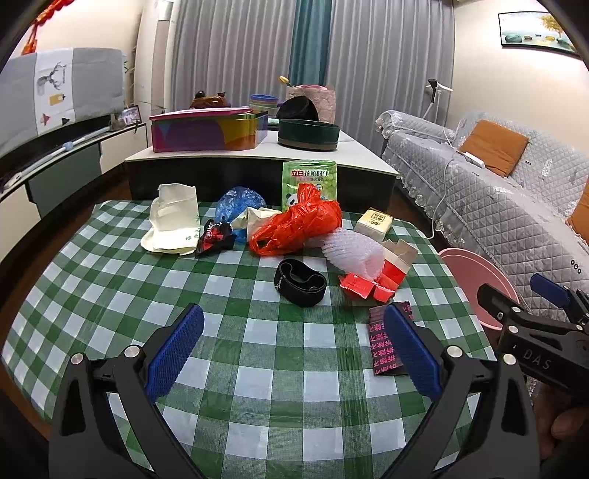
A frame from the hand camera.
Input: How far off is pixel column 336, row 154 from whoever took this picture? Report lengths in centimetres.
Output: 46.4 cm
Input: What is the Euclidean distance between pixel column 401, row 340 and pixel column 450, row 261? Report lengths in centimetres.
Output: 48.8 cm
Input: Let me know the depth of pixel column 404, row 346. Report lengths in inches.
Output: 3.3 in
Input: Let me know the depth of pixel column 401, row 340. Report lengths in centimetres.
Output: 8.6 cm
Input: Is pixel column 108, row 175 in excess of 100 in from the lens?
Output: no
